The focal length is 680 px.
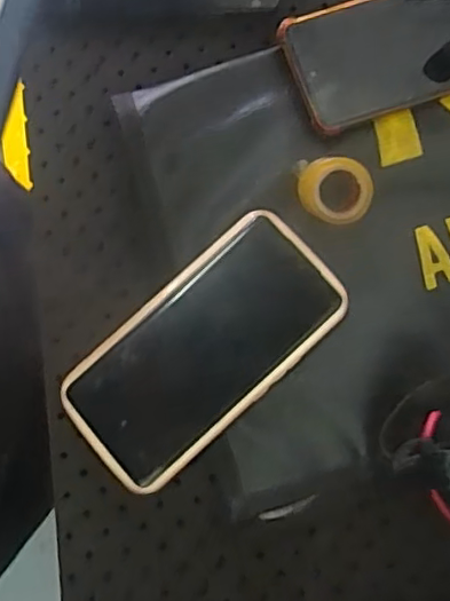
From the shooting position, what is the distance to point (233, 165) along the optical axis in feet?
1.372

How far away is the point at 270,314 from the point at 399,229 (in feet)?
0.323

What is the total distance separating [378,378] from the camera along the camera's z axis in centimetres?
41.9

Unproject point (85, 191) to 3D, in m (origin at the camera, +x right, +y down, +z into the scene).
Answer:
(-0.091, -0.071, 0.427)

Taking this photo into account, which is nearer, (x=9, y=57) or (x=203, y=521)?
(x=9, y=57)

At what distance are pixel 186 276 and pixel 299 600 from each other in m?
0.197

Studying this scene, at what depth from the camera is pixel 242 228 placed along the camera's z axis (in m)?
0.410

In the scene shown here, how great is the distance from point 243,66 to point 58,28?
12.7 cm

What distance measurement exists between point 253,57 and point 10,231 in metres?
0.192

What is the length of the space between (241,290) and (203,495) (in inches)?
4.86

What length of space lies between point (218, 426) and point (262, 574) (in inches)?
3.57

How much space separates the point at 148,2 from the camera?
0.426 m

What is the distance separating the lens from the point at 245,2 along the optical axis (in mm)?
428

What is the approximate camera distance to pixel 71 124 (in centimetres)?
42.9

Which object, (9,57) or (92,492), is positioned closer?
(9,57)

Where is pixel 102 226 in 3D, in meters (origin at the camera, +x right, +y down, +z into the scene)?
(-0.078, -0.049, 0.424)

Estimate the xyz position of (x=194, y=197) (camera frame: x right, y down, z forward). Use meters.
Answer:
(-0.020, -0.066, 0.420)

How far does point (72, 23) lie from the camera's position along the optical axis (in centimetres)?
42.6

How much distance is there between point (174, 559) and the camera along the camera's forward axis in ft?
1.386

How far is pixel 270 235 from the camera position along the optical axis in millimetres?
409
